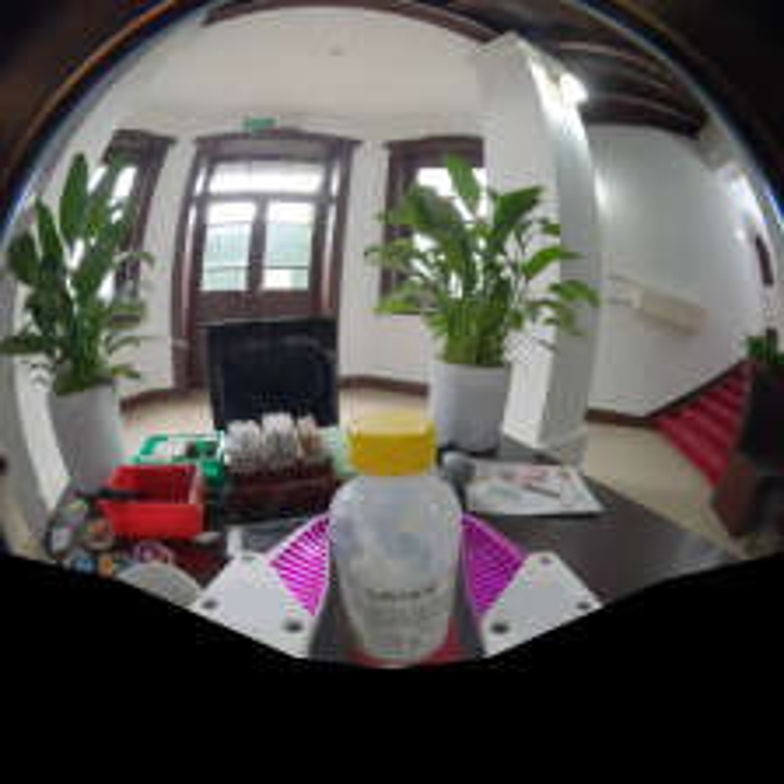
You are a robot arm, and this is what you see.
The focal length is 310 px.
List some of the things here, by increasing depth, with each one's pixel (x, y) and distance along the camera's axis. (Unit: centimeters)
- red plastic basket: [173, 495], 30.9 cm
- green plastic basket: [159, 449], 34.2 cm
- printed paper sheet: [498, 488], 42.5 cm
- black office chair: [278, 365], 81.7 cm

